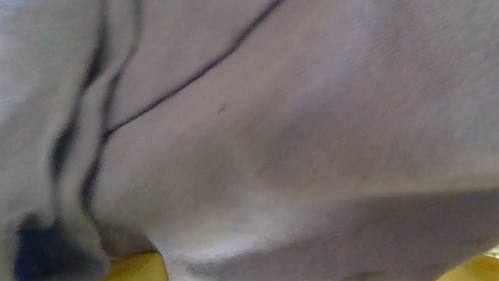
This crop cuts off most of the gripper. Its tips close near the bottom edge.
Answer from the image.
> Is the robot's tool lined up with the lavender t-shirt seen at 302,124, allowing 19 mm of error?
Nope
